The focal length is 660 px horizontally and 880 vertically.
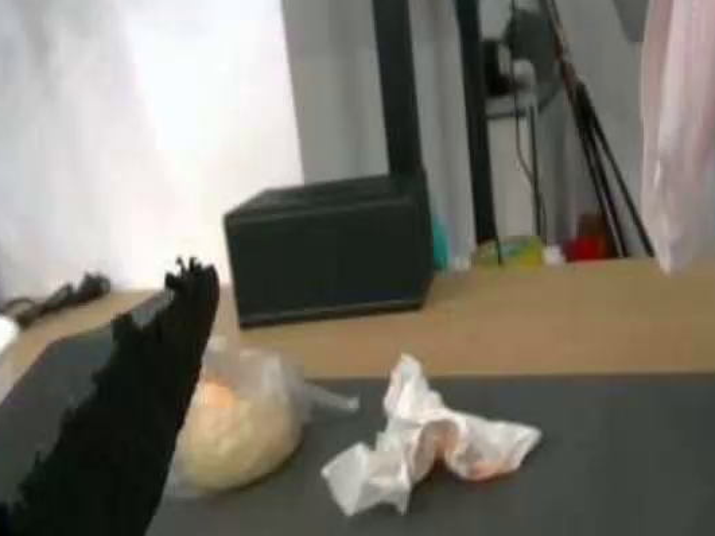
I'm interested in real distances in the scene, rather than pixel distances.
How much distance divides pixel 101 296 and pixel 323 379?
517 mm

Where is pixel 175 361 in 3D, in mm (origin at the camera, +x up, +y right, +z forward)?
(-11, -29, 109)

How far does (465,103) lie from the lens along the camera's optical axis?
1.442 metres

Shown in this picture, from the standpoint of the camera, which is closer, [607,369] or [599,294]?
[607,369]

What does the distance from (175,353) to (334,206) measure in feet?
1.843

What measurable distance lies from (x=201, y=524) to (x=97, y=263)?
66.7 cm

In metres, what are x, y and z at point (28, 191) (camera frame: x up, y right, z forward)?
(0.081, -0.466, 1.001)

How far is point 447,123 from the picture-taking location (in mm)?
1407

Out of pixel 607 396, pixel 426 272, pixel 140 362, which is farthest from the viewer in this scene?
pixel 426 272

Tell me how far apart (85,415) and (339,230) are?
0.585 metres

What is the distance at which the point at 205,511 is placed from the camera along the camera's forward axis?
0.389 meters

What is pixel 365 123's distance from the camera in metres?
0.971

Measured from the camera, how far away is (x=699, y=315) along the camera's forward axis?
0.519 m

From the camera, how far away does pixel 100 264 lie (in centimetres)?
97.4

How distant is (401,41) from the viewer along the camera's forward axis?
862 mm

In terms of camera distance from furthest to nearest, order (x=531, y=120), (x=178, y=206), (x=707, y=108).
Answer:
(x=531, y=120), (x=178, y=206), (x=707, y=108)

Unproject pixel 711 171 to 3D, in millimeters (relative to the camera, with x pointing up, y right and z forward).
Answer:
(24, 117, 205)

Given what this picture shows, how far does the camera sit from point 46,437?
0.269 feet

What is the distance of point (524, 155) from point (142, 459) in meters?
1.830

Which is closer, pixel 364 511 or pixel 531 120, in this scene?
pixel 364 511

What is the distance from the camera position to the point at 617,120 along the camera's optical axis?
2778 mm

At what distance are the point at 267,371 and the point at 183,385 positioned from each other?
329mm

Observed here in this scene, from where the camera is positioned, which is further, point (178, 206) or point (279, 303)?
point (178, 206)
